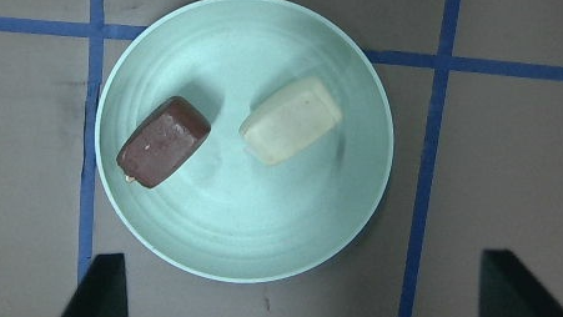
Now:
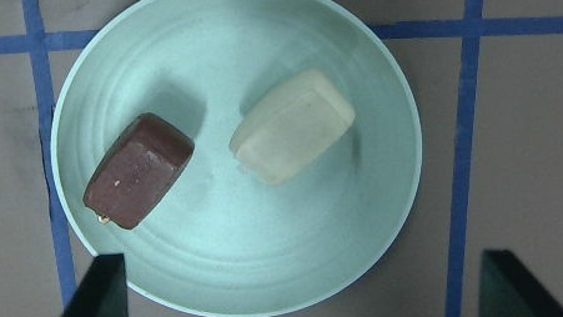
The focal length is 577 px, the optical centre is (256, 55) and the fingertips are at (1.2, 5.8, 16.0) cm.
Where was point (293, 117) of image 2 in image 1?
[293, 110]
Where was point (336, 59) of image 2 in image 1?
[332, 73]
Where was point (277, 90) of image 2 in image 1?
[283, 90]
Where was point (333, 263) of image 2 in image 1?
[310, 245]
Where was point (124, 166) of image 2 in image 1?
[155, 134]
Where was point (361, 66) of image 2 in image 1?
[351, 81]
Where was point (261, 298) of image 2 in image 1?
[247, 267]
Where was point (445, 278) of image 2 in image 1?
[402, 273]
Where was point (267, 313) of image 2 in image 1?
[251, 280]
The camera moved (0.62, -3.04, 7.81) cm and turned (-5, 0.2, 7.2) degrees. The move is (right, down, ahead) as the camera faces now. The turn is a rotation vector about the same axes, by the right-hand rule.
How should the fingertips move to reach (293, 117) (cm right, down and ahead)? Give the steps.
Same point in image 1: (293, 110)
Lens distortion: small
Without the rotation = (293, 110) rotated by (5, -0.2, -7.2) degrees = (294, 55)
Parallax in y = 55 - 117 = -62 px
Pixels from centre = 55 - 55 = 0 px
Depth = (focal length · move down - pixels from centre · move ahead) / parallax = (577 · (-3.04) - 0 · 7.81) / (-62) = (-1754.08 - 0) / (-62) = -1754.08 / (-62) = 28.3 cm
Right of the camera = (x - centre x) · depth / focal length = (293 - 256) · 28.3 / 577 = 1.8 cm
Down from the camera = (y - centre y) · depth / focal length = (117 - 55) · 28.3 / 577 = 3.0 cm
Offset = (right, down, depth) - fingertips = (1.8, 3.0, 28.3) - (1.2, 5.8, 16.0) = (0.6, -2.8, 12.3) cm
Between the fingers? no
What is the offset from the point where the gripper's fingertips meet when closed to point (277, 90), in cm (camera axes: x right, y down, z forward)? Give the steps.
Same point in image 1: (283, 90)
Lens distortion: small
Without the rotation = (283, 90) rotated by (5, -0.2, -7.2) degrees = (282, 36)
Parallax in y = 36 - 90 = -54 px
Pixels from centre = 36 - 55 = -19 px
Depth = (focal length · move down - pixels from centre · move ahead) / parallax = (577 · (-3.04) - (-19) · 7.81) / (-54) = (-1754.08 - (-148.39)) / (-54) = -1605.69 / (-54) = 29.7 cm
Right of the camera = (x - centre x) · depth / focal length = (277 - 256) · 29.7 / 577 = 1.1 cm
Down from the camera = (y - centre y) · depth / focal length = (90 - 55) · 29.7 / 577 = 1.8 cm
Offset = (right, down, depth) - fingertips = (1.1, 1.8, 29.7) - (1.2, 5.8, 16.0) = (-0.1, -4.0, 13.7) cm
Between the fingers? no
